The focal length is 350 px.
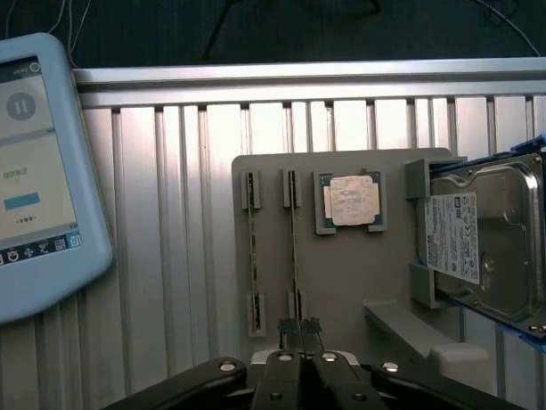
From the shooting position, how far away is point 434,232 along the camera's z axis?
0.288 m

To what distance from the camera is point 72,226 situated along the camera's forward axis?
288mm

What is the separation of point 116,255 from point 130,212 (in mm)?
41

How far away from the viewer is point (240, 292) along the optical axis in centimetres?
32.1

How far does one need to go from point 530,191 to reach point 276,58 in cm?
109.0

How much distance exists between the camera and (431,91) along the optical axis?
33.8 cm

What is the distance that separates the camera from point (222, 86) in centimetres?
33.2

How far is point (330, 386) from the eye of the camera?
87mm

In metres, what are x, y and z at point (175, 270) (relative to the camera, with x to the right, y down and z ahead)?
(-0.090, 0.061, 0.323)

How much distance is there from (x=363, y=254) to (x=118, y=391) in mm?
260

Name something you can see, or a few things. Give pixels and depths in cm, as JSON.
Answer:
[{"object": "grey holder", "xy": [348, 288], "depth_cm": 32.2}, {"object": "processor", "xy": [350, 201], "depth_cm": 31.0}, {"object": "ram", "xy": [293, 247], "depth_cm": 31.4}, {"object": "hard drive", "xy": [483, 252], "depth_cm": 22.5}]

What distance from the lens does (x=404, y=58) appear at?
117.7 cm

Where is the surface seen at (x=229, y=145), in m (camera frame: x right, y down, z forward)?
(-0.041, -0.055, 0.329)

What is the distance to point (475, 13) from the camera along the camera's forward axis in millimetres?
1203

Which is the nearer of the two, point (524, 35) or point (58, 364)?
point (58, 364)

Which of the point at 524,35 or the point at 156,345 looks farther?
the point at 524,35

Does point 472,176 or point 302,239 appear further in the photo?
point 302,239

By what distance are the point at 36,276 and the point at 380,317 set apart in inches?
11.20
